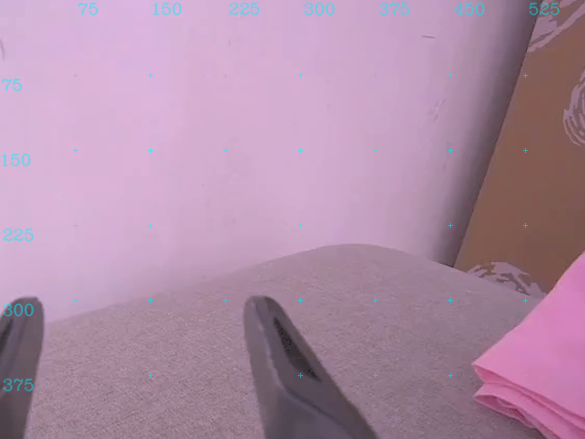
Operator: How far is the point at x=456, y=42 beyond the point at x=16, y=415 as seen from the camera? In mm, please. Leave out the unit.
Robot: 811
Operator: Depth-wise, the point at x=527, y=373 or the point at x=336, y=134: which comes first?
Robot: point at x=527, y=373
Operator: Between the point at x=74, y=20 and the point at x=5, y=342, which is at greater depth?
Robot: point at x=74, y=20
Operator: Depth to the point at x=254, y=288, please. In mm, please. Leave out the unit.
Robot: 451
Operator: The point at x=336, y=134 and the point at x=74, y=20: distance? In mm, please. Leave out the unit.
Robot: 412
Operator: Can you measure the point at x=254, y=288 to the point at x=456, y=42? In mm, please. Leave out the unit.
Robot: 612
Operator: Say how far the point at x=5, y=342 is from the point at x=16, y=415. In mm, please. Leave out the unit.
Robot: 12
